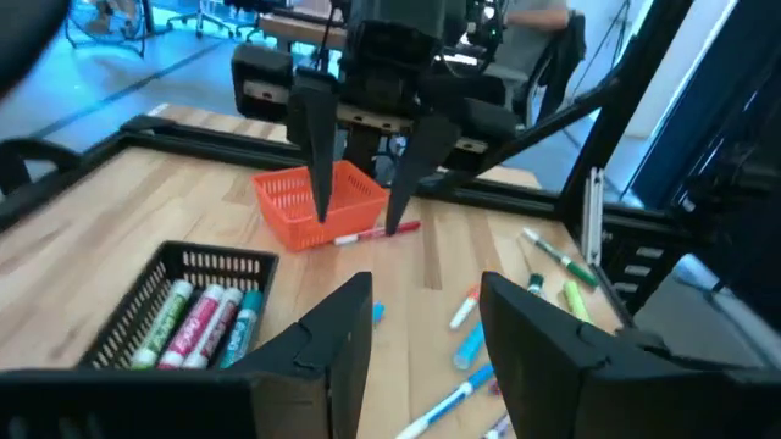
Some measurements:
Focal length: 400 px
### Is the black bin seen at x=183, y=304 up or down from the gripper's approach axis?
down

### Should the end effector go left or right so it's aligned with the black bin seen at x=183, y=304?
left

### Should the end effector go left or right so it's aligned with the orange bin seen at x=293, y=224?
left

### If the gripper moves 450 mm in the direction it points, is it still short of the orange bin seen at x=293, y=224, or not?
nope

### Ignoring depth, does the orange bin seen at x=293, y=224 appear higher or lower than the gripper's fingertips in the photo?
higher

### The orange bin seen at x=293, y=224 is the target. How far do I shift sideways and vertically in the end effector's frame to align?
left by 12.3 cm and down by 9.8 cm

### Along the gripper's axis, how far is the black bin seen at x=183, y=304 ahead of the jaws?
approximately 22.7 cm

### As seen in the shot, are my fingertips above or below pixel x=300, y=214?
below

